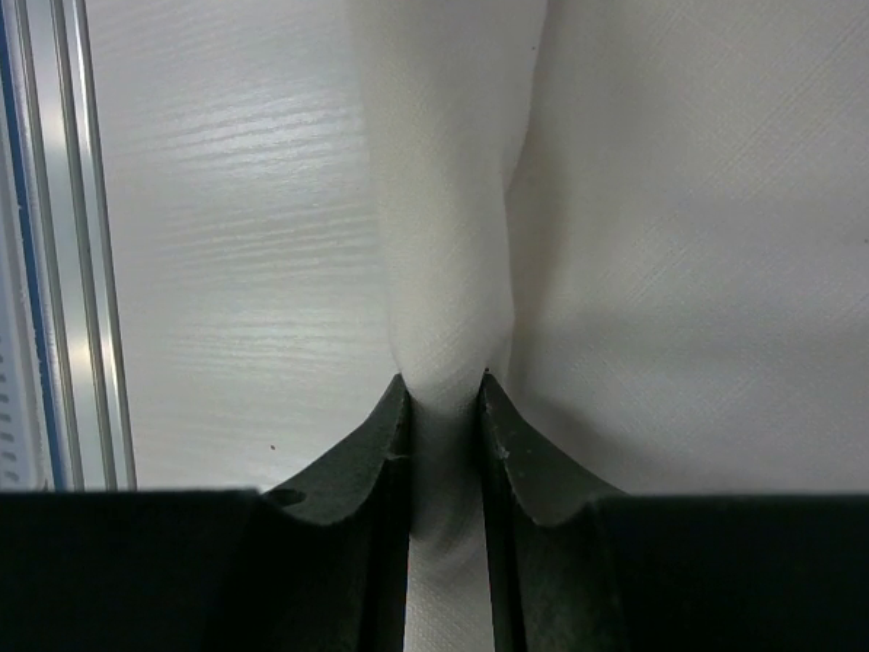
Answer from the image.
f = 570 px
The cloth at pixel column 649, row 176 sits 12.7 cm from the camera.
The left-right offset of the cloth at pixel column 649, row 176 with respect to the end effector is 4.6 cm right.
